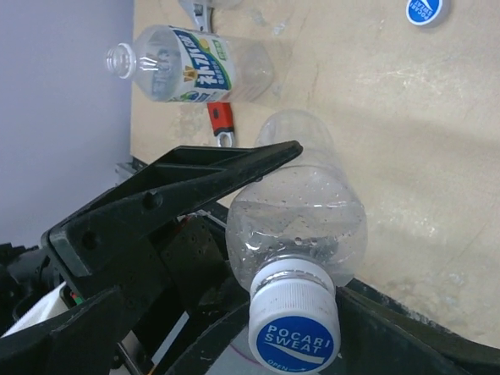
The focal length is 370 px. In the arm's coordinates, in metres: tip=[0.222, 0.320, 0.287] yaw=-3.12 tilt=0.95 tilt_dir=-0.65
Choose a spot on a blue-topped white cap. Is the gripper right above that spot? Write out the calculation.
Blue-topped white cap: at (293, 328)
Spot straight below the gripper: (452, 203)
Error right in the image ≈ 0.039 m (measured in the arm's xy plane; from this camera angle, the point appears left of the landing spot)
Error up in the image ≈ 0.007 m (measured in the arm's xy plane; from this camera angle, the point appears below the landing spot)
Image right, in the arm's axes = (cos(yaw), sin(yaw)) = (cos(-3.12), sin(-3.12)) = (-1.000, -0.022)
Image up, in the arm's axes = (-sin(yaw), cos(yaw)) = (0.022, -1.000)
Move = error right · image right + error up · image up = 0.039 · (-1.000, -0.022) + 0.007 · (0.022, -1.000) = (-0.039, -0.008) m
Goal = tip + move = (0.222, 0.320) + (-0.039, -0.008) = (0.183, 0.312) m
Distance to move = √((-0.039)² + (-0.008)²) = 0.040 m
Lined up (within 0.02 m)? 0.040 ≥ 0.02, so no
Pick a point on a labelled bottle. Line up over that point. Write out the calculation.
Labelled bottle: at (296, 228)
Spot straight below the gripper: (452, 203)
Error right in the image ≈ 0.009 m (measured in the arm's xy plane; from this camera angle, the point appears left of the landing spot)
Error up in the image ≈ 0.025 m (measured in the arm's xy plane; from this camera angle, the point appears below the landing spot)
Image right, in the arm's axes = (cos(yaw), sin(yaw)) = (cos(-3.12), sin(-3.12)) = (-1.000, -0.022)
Image up, in the arm's axes = (-sin(yaw), cos(yaw)) = (0.022, -1.000)
Move = error right · image right + error up · image up = 0.009 · (-1.000, -0.022) + 0.025 · (0.022, -1.000) = (-0.008, -0.025) m
Goal = tip + move = (0.222, 0.320) + (-0.008, -0.025) = (0.214, 0.295) m
Distance to move = √((-0.008)² + (-0.025)²) = 0.026 m
Lined up already (within 0.02 m)? 0.026 ≥ 0.02, so no
